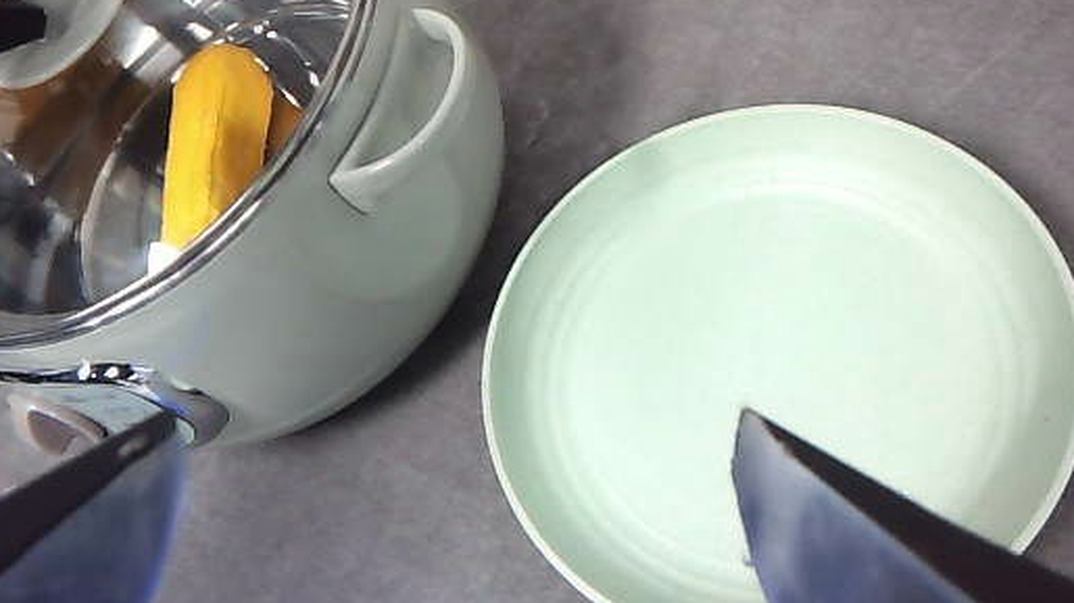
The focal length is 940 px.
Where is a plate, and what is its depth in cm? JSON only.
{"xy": [816, 266], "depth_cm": 35.1}
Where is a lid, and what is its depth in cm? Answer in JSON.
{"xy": [23, 161], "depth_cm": 43.4}
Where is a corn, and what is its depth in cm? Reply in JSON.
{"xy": [224, 88], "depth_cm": 41.3}
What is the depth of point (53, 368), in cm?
33.3
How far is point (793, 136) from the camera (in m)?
0.363
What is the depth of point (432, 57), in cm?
34.0
